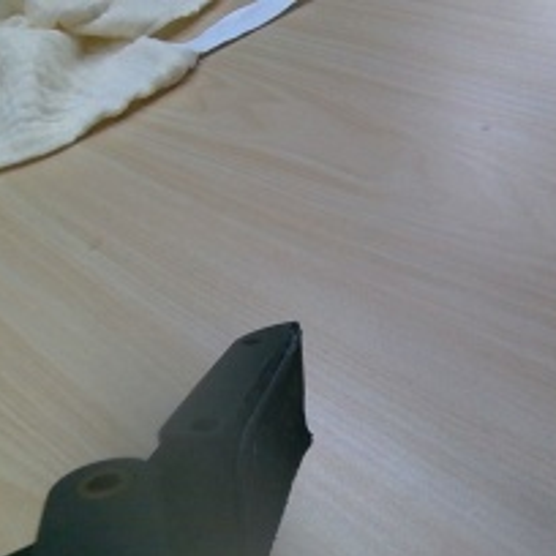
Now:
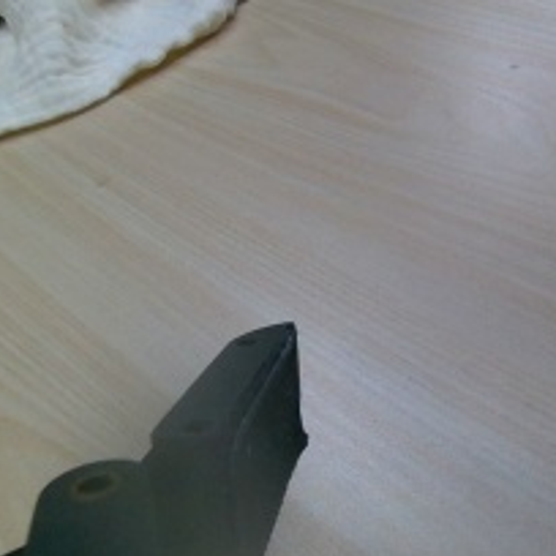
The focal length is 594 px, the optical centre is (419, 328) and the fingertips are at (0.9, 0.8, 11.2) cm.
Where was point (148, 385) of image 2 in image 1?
[137, 445]
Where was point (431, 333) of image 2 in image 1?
[407, 390]
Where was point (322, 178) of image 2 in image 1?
[299, 236]
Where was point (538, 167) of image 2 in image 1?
[508, 226]
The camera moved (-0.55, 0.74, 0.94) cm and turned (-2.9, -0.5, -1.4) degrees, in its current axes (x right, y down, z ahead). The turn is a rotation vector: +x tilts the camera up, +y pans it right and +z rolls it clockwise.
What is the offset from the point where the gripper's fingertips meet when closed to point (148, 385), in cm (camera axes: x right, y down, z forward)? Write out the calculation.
Match in image 1: (137, 445)
Lens distortion: small
Corrected for the turn = (137, 445) rotated by (2.9, 0.5, 1.4) degrees = (143, 407)
Shift in y = 407 - 385 = 22 px
Pixels from centre = 407 - 328 = 79 px
Depth = (focal length × move down - pixels from centre × move ahead) / shift = (594 × 0.74 - 79 × 0.94) / 22 = (439.56 - 74.26) / 22 = 365.3 / 22 = 16.6 cm
Right of the camera = (x - centre x) × depth / focal length = (148 - 419) × 16.6 / 594 = -7.6 cm
Down from the camera = (y - centre y) × depth / focal length = (385 - 328) × 16.6 / 594 = 1.6 cm
From the fingertips = (right, down, depth) - fingertips = (-7.6, 1.6, 16.6) - (0.9, 0.8, 11.2) = (-8.5, 0.8, 5.4) cm
Would closing now pinch that exact spot? no
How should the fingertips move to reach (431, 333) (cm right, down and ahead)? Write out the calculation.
Match in image 1: (407, 390)
Lens distortion: small
Corrected for the turn = (407, 390) rotated by (2.9, 0.5, 1.4) degrees = (411, 359)
Shift in y = 359 - 333 = 26 px
Pixels from centre = 359 - 328 = 31 px
Depth = (focal length × move down - pixels from centre × move ahead) / shift = (594 × 0.74 - 31 × 0.94) / 26 = (439.56 - 29.14) / 26 = 410.42 / 26 = 15.8 cm
Right of the camera = (x - centre x) × depth / focal length = (431 - 419) × 15.8 / 594 = 0.3 cm
Down from the camera = (y - centre y) × depth / focal length = (333 - 328) × 15.8 / 594 = 0.1 cm
From the fingertips = (right, down, depth) - fingertips = (0.3, 0.1, 15.8) - (0.9, 0.8, 11.2) = (-0.6, -0.7, 4.6) cm
Would closing now pinch that exact spot? no
